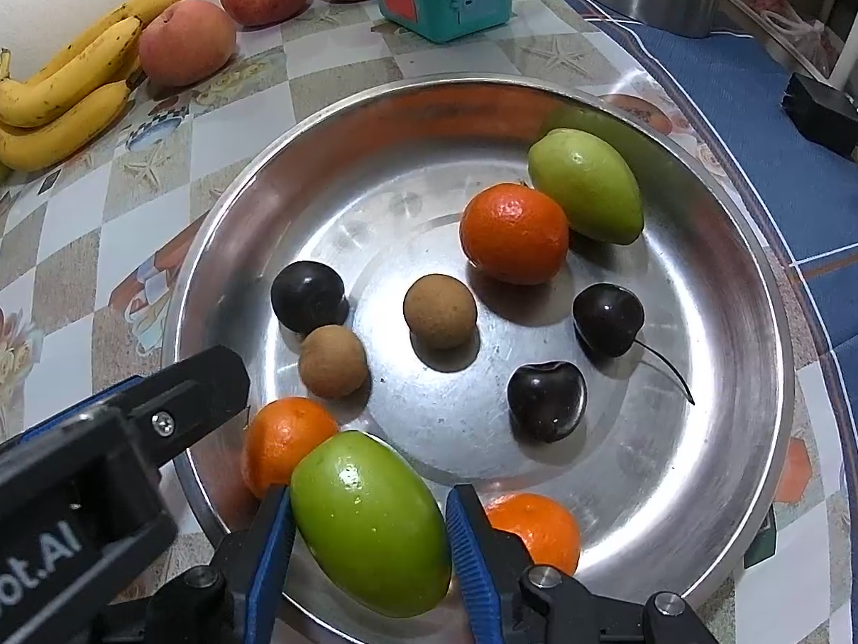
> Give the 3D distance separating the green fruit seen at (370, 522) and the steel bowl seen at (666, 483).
approximately 111 mm
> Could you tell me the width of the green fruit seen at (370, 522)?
approximately 33 mm
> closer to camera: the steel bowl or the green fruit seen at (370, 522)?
the green fruit
